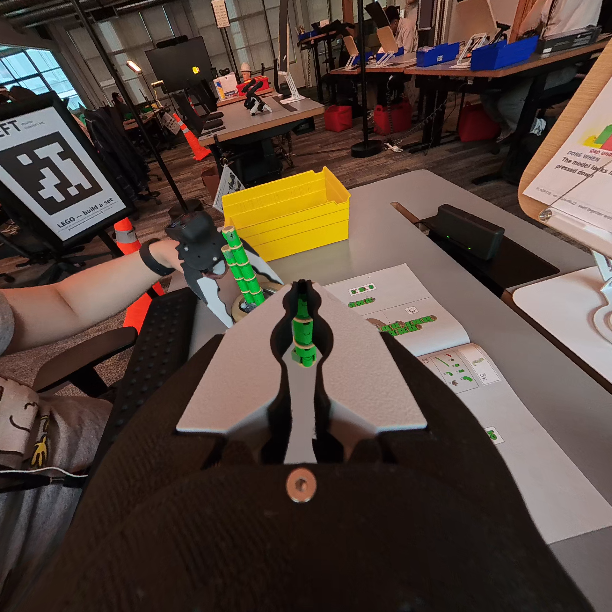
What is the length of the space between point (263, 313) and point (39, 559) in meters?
0.430

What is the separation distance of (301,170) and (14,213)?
2.562 meters

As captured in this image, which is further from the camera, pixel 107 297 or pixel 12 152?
pixel 12 152

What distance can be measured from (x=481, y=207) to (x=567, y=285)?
0.267 metres

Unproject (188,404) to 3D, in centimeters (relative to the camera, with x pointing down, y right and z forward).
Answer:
(2.7, -3.2, 7.0)

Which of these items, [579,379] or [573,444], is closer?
[573,444]

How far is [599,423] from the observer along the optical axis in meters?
0.259

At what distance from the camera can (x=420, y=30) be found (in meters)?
3.039

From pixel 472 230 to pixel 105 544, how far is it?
0.546 metres

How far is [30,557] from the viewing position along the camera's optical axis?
0.279 m

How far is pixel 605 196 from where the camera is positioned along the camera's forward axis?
0.247 m

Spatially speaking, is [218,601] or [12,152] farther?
[12,152]

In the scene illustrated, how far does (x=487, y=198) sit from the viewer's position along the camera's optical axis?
188.6 centimetres

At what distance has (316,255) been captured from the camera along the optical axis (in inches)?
22.36

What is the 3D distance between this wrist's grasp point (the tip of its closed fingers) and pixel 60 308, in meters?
0.485

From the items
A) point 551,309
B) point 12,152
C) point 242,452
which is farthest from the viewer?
point 12,152

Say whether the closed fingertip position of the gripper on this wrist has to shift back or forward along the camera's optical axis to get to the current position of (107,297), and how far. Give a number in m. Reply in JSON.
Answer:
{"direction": "forward", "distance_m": 0.290}

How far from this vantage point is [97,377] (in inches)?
26.19

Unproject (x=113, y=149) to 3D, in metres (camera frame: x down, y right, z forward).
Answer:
(-1.595, -1.963, 2.624)

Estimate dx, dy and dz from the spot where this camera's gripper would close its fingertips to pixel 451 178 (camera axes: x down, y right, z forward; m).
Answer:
(-1.085, 1.251, 2.056)

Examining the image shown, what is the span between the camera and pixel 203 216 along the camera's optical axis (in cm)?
31.7

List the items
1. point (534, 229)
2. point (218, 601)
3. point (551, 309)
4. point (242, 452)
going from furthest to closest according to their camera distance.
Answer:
point (534, 229) > point (551, 309) > point (242, 452) > point (218, 601)

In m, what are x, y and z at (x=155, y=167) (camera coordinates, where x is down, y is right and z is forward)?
(-2.685, -2.914, 4.978)

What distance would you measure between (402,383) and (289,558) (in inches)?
1.95

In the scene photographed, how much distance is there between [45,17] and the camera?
4747mm

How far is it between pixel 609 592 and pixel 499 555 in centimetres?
29.4

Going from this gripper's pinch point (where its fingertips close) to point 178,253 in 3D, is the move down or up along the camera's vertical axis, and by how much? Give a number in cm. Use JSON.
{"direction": "up", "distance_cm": 6.6}
